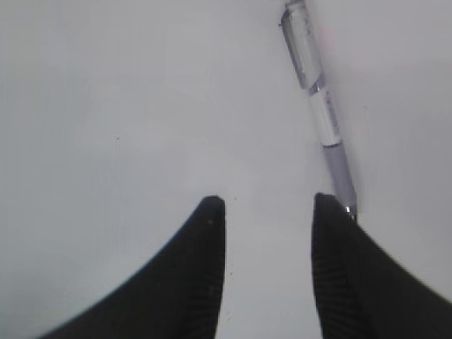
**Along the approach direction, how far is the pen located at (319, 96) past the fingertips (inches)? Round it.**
5 inches

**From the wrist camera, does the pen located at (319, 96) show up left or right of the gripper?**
right

